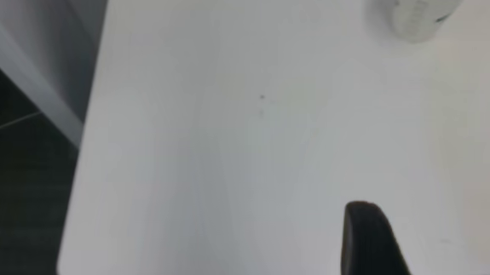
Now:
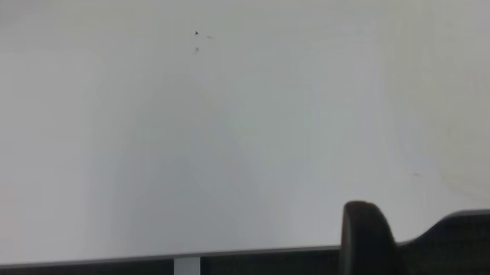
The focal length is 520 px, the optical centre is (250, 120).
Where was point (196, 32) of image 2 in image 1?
[259, 97]
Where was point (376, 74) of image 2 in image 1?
[420, 145]
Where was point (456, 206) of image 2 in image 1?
[481, 274]
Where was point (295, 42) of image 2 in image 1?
[349, 110]
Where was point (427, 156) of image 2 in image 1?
[460, 226]
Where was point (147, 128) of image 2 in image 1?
[217, 180]
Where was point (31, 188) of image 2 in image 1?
[121, 226]
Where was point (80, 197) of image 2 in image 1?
[161, 238]
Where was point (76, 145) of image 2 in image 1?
[158, 191]
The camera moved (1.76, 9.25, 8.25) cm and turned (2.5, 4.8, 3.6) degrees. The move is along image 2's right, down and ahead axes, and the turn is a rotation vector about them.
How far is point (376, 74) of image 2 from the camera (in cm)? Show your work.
Same point in image 1: (420, 145)
Lens distortion: small
Corrected for the turn = (420, 145) rotated by (-2.5, -4.8, -3.6) degrees = (375, 158)
Shift in y = 158 - 74 = 84 px
Pixels from centre = 158 - 120 = 38 px
Depth = (focal length * move down - pixels from centre * move ahead) / shift = (520 * 9.25 - 38 * 8.25) / 84 = (4810 - 313.5) / 84 = 4496.5 / 84 = 53.5 cm
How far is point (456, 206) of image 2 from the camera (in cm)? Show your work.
Same point in image 1: (481, 274)
Lens distortion: small
Corrected for the turn = (481, 274) rotated by (-2.5, -4.8, -3.6) degrees = (443, 280)
Shift in y = 280 - 206 = 74 px
Pixels from centre = 280 - 120 = 160 px
Depth = (focal length * move down - pixels from centre * move ahead) / shift = (520 * 9.25 - 160 * 8.25) / 74 = (4810 - 1320) / 74 = 3490 / 74 = 47.2 cm
